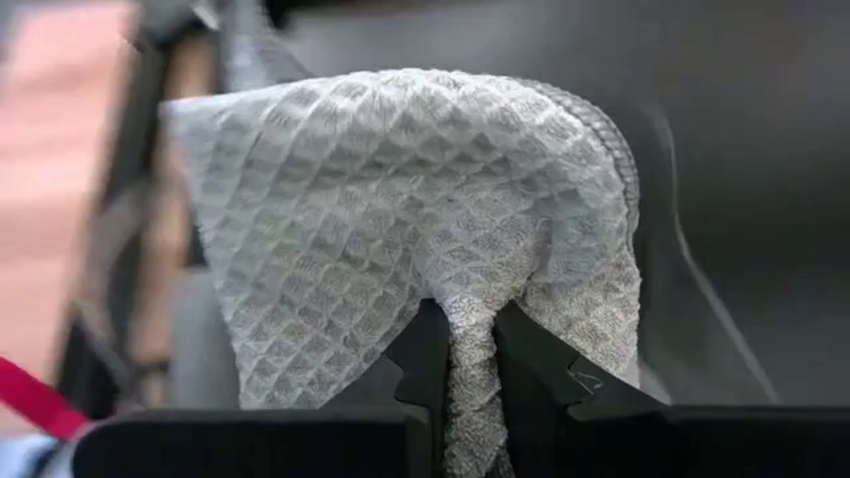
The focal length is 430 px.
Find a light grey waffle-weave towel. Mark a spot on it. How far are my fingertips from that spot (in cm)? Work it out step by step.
Where the fingertips would meet: pixel (468, 319), depth: about 11.0 cm
Light grey waffle-weave towel: pixel (403, 186), depth: about 10.2 cm
Forward = object depth - fingertip depth = 10.2 - 11.0 = -0.8 cm
Right of the fingertips: about -1.6 cm
Down from the fingertips: about -3.3 cm
Distance = sqrt(forward^2 + right^2 + down^2) = sqrt((-0.8)^2 + (-1.6)^2 + (-3.3)^2) = 3.8 cm
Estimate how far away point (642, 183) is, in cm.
23.4
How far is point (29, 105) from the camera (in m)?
0.285
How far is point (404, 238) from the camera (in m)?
0.104
